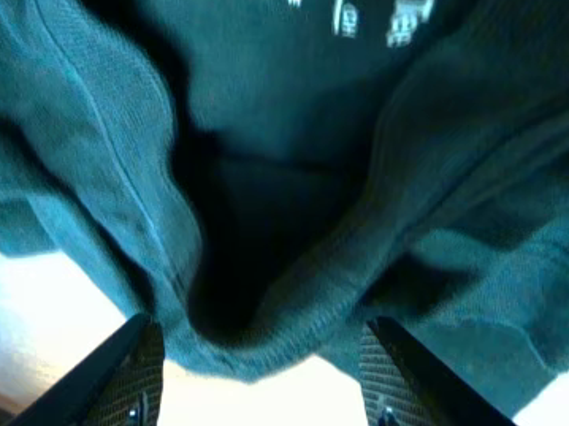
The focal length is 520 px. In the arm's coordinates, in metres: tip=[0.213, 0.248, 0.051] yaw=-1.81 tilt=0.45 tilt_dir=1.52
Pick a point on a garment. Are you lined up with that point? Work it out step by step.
Garment: pixel (333, 106)
Where the gripper would land: (295, 282)
Error right in the image ≈ -0.005 m, ignoring height (the point only appears right of the landing spot because of the viewpoint)
Error up in the image ≈ 0.025 m
Image right, in the arm's axes = (cos(yaw), sin(yaw)) = (cos(-1.81), sin(-1.81)) = (-0.237, -0.972)
Image up, in the arm's axes = (-sin(yaw), cos(yaw)) = (0.972, -0.237)
Move = error right × image right + error up × image up = -0.005 × (-0.237, -0.972) + 0.025 × (0.972, -0.237) = (0.025, -0.001) m
Target = tip + move = (0.213, 0.248) + (0.025, -0.001) = (0.238, 0.247) m
Length of the move = √(0.025² + (-0.001)²) = 0.025 m
Lined up (within 0.02 m)? 0.025 ≥ 0.02, so no
